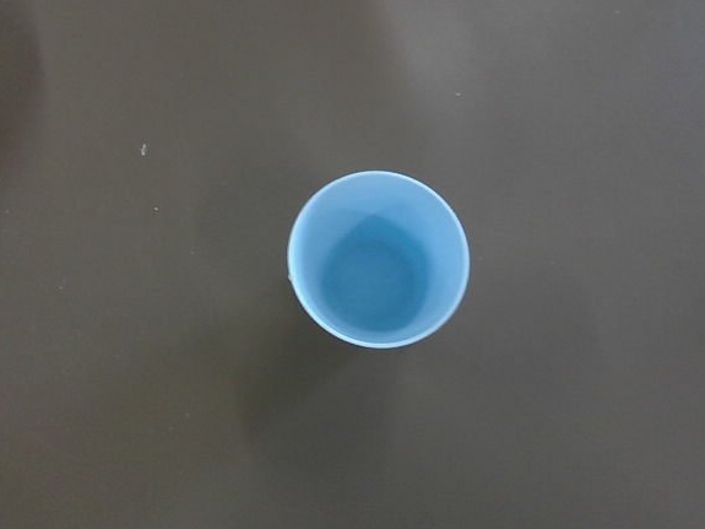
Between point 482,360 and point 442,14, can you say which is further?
point 442,14

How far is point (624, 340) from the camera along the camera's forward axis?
11.78 inches

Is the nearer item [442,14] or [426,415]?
[426,415]

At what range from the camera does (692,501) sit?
286 mm

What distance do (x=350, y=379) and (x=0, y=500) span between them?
187 mm

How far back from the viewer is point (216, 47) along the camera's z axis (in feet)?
1.07

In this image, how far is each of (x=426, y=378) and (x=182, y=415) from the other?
0.13 meters

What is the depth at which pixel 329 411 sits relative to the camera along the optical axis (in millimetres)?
295

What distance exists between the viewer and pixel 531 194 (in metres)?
0.31

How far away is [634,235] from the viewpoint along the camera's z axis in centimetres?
30.8

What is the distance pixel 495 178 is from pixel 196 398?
198 mm

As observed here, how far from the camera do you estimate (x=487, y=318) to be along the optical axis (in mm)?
302

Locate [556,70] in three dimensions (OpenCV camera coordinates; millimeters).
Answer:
(116, -110, 323)

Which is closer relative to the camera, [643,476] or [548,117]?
[643,476]

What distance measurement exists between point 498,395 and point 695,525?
11.6 centimetres

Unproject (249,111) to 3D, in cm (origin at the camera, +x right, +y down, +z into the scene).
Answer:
(-5.8, -8.6, 32.1)

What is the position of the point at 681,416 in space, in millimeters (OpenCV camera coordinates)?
(170, 79, 293)

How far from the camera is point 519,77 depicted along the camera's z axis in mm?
322

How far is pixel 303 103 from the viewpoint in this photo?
0.32 m

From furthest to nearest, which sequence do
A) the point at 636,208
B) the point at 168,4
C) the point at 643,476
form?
1. the point at 168,4
2. the point at 636,208
3. the point at 643,476

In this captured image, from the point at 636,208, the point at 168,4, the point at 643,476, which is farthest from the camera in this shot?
the point at 168,4

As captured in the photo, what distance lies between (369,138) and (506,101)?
0.08m

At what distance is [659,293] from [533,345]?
2.89 inches
